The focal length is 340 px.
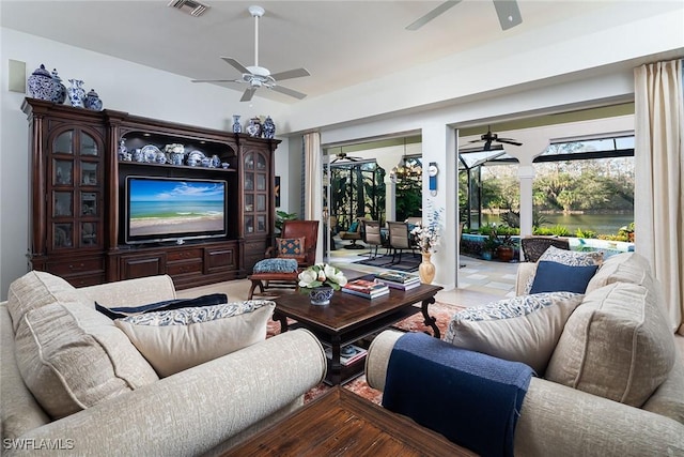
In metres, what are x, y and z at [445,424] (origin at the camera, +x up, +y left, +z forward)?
(-0.60, -0.32, 1.04)

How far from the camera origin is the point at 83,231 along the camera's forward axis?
13.1ft

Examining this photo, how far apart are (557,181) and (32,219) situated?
9.39 meters

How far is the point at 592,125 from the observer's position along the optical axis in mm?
6285

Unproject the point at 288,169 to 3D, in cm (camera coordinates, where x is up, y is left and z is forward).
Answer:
(122, 112, 700)

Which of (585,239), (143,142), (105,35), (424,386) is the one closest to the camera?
(424,386)

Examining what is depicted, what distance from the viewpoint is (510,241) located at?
25.9 ft

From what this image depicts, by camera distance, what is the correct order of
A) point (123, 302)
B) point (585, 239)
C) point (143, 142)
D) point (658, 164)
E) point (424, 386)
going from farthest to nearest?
point (585, 239) → point (143, 142) → point (658, 164) → point (123, 302) → point (424, 386)

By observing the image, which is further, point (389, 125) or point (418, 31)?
point (389, 125)

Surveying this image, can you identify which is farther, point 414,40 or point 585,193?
point 585,193

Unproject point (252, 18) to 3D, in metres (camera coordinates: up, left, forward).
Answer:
(2.21, 0.94, 3.56)

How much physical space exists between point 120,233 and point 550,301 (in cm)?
485

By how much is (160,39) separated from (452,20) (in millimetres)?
3332

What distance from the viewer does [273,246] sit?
19.1 feet

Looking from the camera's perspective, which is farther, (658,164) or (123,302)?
(658,164)

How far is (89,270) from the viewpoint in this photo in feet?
13.2

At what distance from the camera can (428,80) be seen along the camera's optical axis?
455 centimetres

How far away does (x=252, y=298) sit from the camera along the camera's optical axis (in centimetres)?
423

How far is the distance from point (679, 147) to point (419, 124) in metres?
2.90

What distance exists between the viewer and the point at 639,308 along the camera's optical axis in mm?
1021

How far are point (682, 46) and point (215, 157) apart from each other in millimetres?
5547

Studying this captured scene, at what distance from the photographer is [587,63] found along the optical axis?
133 inches

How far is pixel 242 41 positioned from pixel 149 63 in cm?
161
